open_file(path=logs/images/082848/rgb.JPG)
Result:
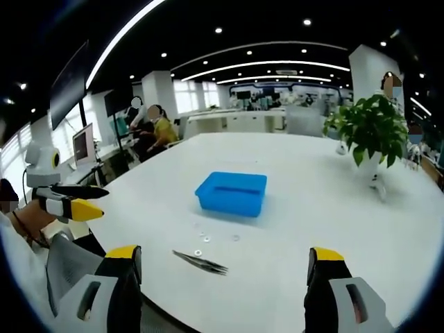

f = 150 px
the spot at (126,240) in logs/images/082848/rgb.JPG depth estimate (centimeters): 29.3
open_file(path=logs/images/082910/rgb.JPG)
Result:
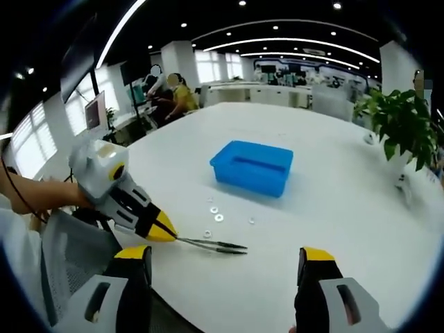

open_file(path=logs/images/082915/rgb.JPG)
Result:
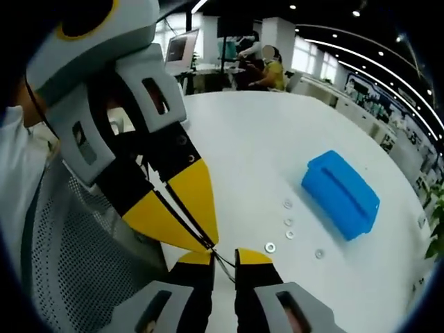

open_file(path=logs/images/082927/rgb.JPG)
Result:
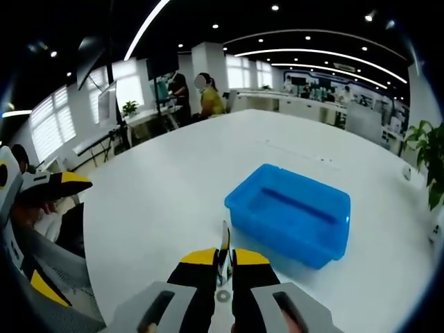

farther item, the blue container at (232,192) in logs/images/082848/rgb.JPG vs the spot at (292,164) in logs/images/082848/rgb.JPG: spot at (292,164) in logs/images/082848/rgb.JPG
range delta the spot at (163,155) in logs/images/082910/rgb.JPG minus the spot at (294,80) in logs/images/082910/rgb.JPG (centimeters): -327.8
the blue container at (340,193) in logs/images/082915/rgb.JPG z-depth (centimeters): 17.8
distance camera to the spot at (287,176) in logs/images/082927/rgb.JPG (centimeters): 23.6
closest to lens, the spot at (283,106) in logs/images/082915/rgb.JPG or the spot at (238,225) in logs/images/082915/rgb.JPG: spot at (238,225) in logs/images/082915/rgb.JPG
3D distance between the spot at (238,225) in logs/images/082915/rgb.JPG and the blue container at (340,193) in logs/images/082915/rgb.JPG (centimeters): 17.1
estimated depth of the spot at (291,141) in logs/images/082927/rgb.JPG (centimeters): 48.1
